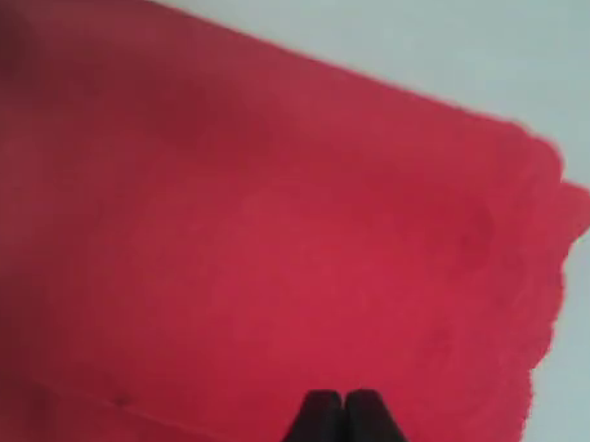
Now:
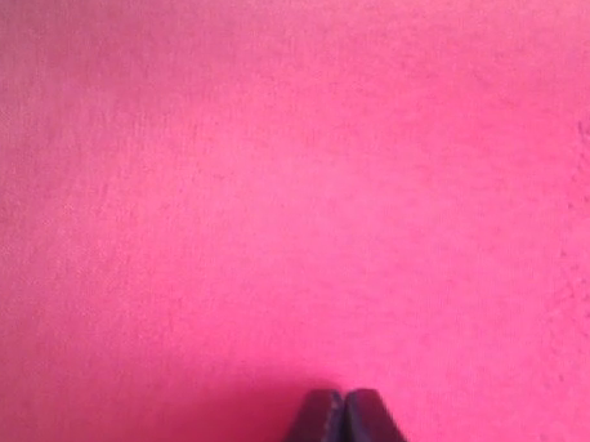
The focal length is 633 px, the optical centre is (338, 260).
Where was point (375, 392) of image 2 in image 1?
moved
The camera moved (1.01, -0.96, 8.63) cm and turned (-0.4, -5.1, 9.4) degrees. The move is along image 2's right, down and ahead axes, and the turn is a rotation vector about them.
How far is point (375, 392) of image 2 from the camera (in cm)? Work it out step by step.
Same point in image 1: it moved, so can't triangulate
Depth by eye: about 11.6 cm
